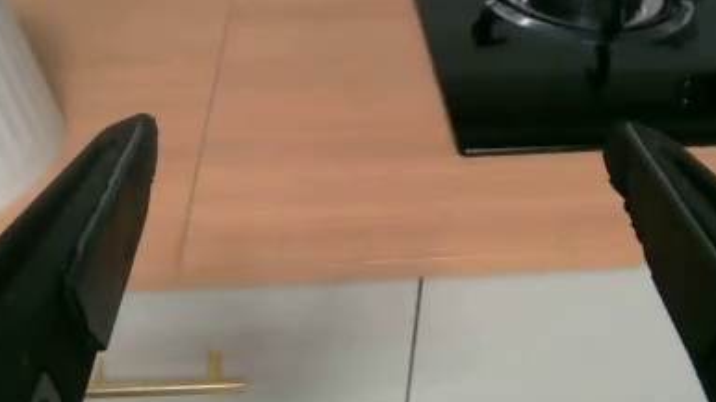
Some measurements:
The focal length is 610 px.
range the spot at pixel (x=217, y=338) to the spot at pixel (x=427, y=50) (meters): 0.298
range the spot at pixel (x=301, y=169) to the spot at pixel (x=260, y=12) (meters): 0.216
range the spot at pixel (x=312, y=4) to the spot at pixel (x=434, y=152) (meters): 0.231
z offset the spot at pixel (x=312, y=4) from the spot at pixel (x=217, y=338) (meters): 0.109
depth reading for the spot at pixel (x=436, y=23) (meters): 0.553
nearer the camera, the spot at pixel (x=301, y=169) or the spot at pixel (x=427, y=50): spot at pixel (x=301, y=169)
